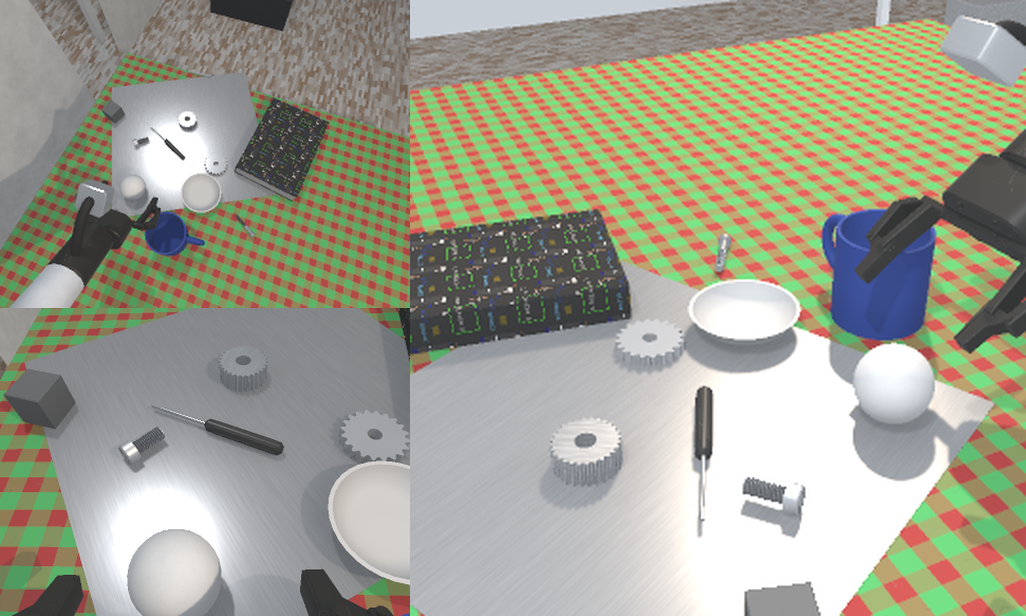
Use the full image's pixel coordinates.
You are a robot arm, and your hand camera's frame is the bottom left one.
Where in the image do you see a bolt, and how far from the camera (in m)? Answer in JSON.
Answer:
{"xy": [140, 445], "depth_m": 0.273}

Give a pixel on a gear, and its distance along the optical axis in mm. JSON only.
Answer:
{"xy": [378, 429], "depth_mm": 270}

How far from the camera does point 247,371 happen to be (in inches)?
12.12

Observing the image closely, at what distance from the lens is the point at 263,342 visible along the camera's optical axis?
0.362 metres

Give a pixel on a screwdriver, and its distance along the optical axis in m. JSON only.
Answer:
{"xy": [233, 433], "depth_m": 0.276}

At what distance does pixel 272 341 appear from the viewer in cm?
36.2

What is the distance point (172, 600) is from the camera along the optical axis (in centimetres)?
16.8

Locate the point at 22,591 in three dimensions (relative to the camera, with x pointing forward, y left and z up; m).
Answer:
(0.225, 0.121, -0.086)

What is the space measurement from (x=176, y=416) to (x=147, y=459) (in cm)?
5.3

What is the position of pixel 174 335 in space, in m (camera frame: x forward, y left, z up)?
(0.379, 0.034, 0.141)

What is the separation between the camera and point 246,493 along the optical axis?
0.838ft

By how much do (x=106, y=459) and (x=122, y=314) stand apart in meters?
0.221

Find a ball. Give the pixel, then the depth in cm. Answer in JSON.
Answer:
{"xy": [174, 578], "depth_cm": 16.9}

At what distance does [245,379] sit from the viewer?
0.309 metres

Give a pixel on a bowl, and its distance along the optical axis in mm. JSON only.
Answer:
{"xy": [400, 523], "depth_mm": 227}

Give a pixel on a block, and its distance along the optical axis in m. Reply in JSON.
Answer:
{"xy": [40, 398], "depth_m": 0.283}

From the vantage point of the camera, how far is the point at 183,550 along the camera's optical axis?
0.581ft

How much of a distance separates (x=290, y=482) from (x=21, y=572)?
7.99 inches

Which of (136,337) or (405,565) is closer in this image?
(405,565)

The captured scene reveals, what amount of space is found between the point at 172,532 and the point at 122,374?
0.215m

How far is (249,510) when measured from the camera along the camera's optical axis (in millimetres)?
246
